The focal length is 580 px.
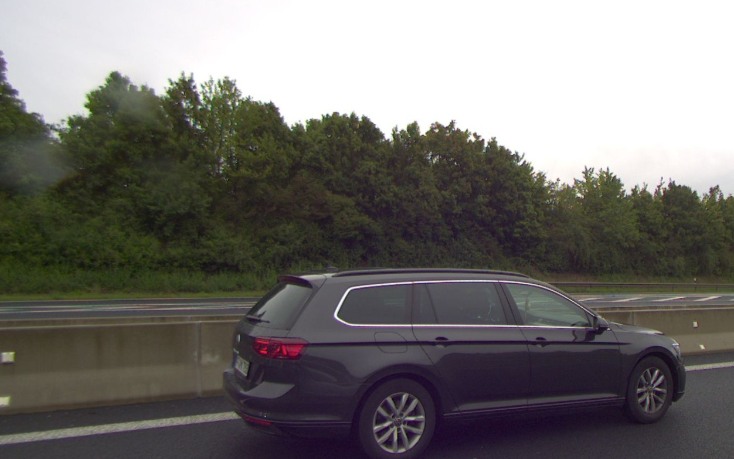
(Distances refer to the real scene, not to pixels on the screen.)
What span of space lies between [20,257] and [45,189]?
4019mm

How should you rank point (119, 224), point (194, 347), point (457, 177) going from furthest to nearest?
point (457, 177) > point (119, 224) > point (194, 347)

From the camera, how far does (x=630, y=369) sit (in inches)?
208

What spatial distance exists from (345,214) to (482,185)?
1347 centimetres

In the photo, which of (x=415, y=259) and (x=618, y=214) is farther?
(x=618, y=214)

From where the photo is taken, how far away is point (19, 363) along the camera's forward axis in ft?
20.4

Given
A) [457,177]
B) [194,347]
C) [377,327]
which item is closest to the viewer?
[194,347]

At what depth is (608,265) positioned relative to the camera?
53100 mm

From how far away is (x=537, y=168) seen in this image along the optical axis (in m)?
54.9

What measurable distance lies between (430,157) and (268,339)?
43025 millimetres

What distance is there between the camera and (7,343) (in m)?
6.25

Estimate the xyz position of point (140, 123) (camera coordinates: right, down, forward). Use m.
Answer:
(-12.60, -5.66, 35.20)

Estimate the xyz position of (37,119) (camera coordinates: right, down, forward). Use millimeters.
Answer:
(-20467, -6580, 40109)

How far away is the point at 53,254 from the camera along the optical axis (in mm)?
31433

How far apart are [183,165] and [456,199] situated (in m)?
20.3

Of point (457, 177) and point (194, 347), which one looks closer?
point (194, 347)

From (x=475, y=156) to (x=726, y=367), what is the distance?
4307 centimetres

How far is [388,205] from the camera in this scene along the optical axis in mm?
42242

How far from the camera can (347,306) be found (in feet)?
14.7

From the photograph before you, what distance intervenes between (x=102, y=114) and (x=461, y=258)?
25.2 metres

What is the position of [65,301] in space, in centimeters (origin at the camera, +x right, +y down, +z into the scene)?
(-1087, 255, 2265)

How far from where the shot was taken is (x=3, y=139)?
112 ft
